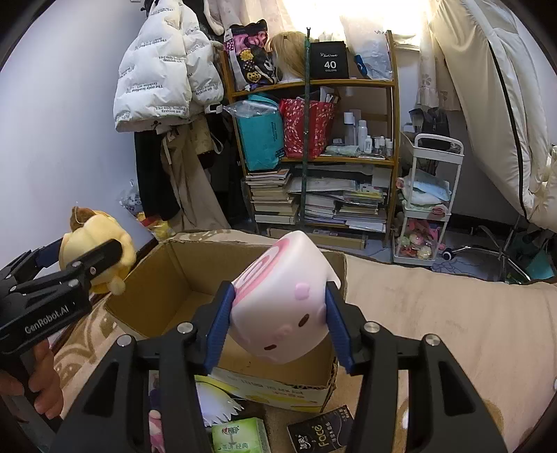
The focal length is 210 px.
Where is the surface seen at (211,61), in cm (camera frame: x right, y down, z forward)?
(-26.5, -67.7, 63.2)

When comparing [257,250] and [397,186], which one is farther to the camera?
[397,186]

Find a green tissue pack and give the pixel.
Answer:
(237,436)

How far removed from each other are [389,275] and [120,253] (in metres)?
0.368

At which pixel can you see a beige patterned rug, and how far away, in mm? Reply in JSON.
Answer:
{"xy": [418, 314], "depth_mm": 247}

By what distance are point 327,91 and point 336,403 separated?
2.999 ft

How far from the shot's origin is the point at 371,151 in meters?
0.819

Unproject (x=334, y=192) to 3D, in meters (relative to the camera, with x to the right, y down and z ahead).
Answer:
(0.260, -0.174, 0.940)

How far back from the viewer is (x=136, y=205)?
0.918m

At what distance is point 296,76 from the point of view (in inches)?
28.21

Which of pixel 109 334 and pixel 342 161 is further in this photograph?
pixel 342 161

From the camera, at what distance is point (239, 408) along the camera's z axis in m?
0.162

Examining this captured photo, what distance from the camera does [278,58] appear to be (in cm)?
69.4

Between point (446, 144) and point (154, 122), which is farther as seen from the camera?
point (154, 122)

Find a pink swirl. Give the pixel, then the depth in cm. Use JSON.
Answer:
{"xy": [282, 307], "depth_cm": 9.5}

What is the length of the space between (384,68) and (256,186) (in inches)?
30.35

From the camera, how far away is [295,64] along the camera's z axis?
67.5 centimetres

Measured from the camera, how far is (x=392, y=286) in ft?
0.988

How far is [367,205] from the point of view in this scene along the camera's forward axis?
2.990ft

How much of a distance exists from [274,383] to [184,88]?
82.3cm

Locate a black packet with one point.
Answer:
(320, 432)
